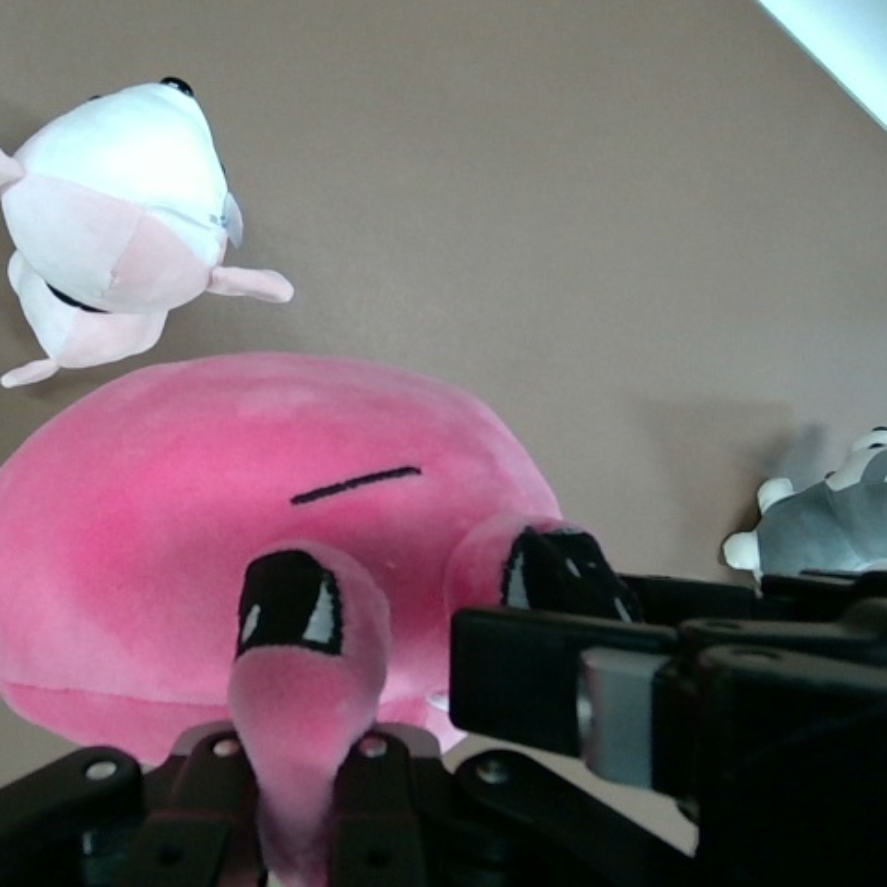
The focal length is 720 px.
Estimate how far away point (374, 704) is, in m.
0.121
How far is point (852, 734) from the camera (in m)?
0.077
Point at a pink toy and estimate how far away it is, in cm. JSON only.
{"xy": [248, 536], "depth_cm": 16.0}
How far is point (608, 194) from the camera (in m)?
0.606
